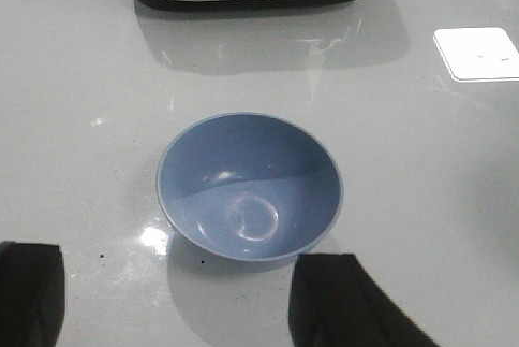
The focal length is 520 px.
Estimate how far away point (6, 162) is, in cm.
46.6
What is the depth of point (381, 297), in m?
0.10
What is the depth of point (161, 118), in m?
0.50
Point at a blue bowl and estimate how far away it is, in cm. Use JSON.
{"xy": [250, 187], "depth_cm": 43.6}
